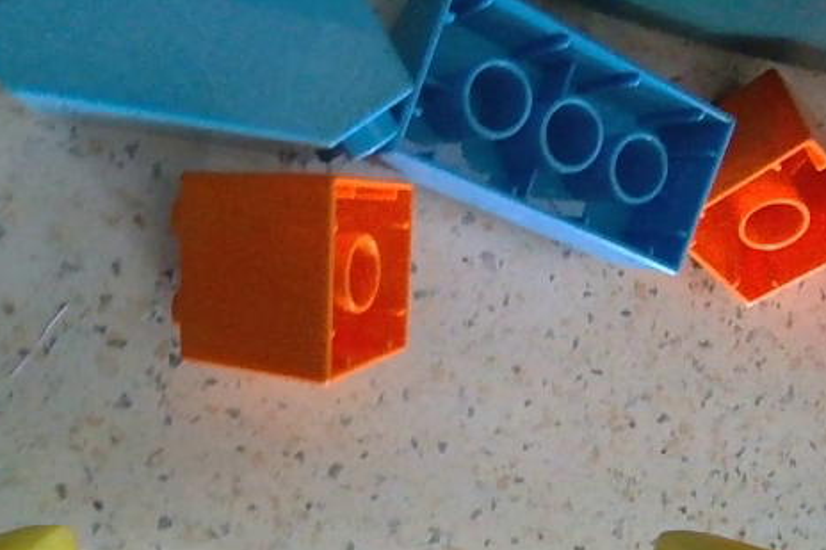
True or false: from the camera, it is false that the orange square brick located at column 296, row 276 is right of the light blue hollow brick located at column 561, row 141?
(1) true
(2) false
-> 1
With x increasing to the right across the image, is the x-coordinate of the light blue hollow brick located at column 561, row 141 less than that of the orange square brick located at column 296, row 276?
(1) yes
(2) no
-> 2
